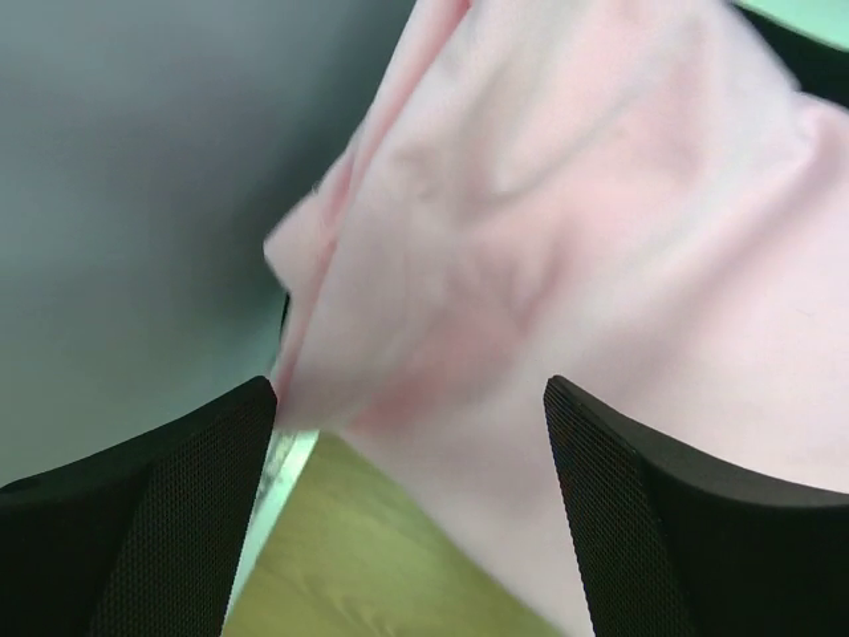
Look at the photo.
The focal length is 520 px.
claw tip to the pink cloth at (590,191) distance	4.0 in
